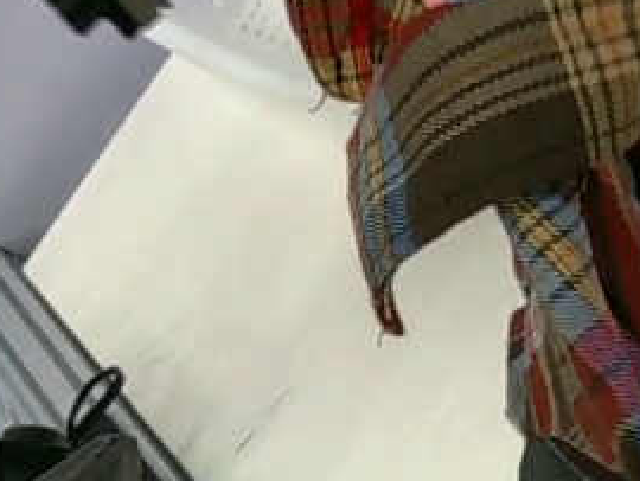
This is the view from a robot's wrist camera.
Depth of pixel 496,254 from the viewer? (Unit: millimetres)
529 millimetres

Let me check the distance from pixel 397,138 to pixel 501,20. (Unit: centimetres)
3.1 centimetres

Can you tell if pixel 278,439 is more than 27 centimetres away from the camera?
yes

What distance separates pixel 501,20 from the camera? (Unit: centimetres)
17.6 centimetres

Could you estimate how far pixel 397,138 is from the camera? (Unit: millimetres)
191 millimetres

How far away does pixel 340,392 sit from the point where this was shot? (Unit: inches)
21.8 inches

